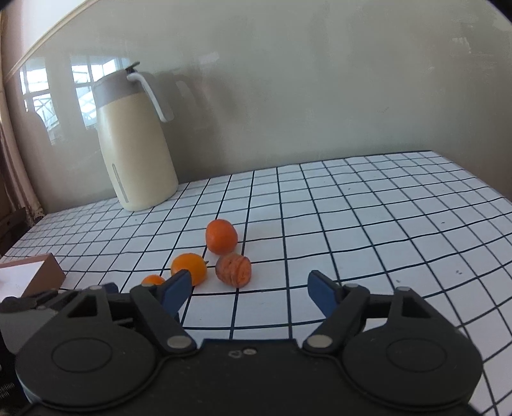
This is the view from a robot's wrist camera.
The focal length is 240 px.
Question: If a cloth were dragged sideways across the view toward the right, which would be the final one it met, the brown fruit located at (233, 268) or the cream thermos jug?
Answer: The brown fruit.

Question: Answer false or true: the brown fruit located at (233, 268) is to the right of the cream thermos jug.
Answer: True.

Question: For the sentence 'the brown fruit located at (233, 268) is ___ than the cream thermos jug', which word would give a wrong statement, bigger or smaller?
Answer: Bigger.

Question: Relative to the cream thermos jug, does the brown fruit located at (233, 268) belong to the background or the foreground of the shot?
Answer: The foreground.

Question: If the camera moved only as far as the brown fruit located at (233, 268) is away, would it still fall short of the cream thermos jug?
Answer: Yes.

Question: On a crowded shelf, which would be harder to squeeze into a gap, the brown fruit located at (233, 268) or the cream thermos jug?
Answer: The cream thermos jug.

